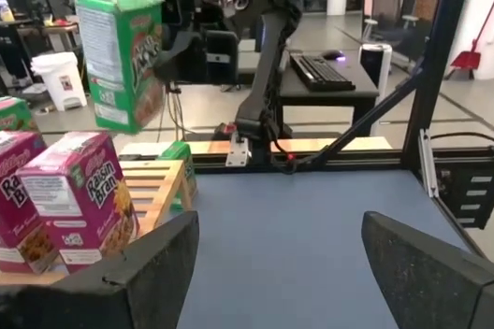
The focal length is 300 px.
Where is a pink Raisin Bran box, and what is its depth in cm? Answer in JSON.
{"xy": [71, 178], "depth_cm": 22.7}
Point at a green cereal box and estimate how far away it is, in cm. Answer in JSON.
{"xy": [119, 22], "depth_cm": 23.3}
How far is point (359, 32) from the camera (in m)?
4.89
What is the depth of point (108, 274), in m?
0.06
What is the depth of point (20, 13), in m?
3.75
